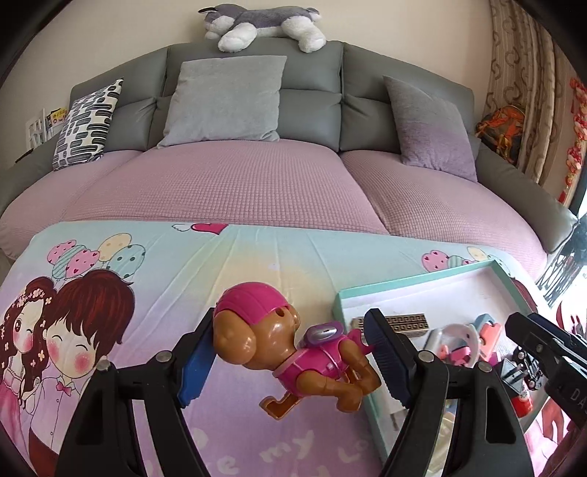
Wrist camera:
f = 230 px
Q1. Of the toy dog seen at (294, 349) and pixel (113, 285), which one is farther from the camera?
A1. pixel (113, 285)

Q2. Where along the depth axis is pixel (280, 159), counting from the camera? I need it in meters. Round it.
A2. 0.52 meters

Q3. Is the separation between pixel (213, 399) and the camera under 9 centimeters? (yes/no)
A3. no

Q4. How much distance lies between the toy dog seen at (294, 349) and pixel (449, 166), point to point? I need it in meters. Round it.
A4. 0.88 meters

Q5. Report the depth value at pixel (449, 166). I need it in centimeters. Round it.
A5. 64 centimeters

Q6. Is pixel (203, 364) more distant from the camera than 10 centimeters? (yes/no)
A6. no

